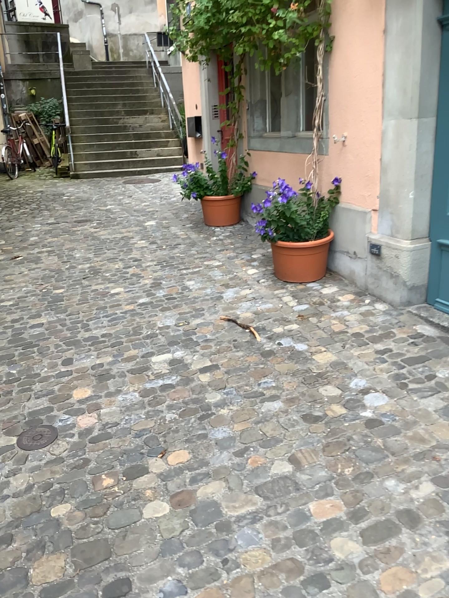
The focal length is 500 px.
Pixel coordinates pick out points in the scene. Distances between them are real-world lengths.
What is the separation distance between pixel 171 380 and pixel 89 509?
947 mm

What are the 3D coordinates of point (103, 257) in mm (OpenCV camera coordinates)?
(-1177, -346, 4852)

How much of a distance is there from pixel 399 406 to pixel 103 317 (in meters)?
2.13

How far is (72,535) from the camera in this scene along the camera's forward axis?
1.86 m

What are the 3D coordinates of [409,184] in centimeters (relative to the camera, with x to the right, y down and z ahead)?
(123, -72, 330)

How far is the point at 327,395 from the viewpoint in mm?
2596

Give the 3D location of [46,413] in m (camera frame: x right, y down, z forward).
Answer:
(-0.91, 0.63, 2.57)

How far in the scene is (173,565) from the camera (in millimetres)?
1712

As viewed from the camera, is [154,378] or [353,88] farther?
[353,88]

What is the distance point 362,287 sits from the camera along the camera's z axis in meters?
3.81

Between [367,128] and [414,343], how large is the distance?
1.55m

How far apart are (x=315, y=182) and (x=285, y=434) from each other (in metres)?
2.45

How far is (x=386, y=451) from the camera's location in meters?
2.17

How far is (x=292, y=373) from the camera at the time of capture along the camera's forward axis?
2809 mm

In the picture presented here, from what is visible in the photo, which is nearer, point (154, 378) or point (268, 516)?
point (268, 516)

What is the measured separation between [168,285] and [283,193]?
1.19 m

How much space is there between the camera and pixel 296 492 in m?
1.99

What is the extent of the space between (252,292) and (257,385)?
131 cm

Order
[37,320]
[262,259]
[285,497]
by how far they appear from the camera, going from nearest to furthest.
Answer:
[285,497], [37,320], [262,259]

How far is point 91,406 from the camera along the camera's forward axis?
8.54 ft

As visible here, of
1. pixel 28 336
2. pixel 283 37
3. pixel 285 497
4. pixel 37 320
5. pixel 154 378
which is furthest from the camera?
pixel 283 37

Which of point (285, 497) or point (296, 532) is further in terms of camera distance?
point (285, 497)

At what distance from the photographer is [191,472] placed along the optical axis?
6.99 ft
